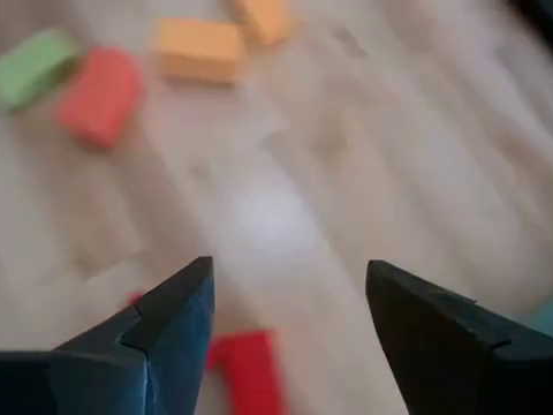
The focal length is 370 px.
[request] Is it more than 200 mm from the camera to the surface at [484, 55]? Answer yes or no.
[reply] Yes.
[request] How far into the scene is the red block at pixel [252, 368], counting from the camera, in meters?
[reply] 0.206 m.
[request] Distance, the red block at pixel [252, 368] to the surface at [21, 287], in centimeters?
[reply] 15.7 cm.
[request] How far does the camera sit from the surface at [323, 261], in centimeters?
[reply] 25.4 cm.
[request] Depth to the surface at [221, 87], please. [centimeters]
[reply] 27.9 cm.
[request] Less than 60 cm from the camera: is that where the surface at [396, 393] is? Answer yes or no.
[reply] Yes.
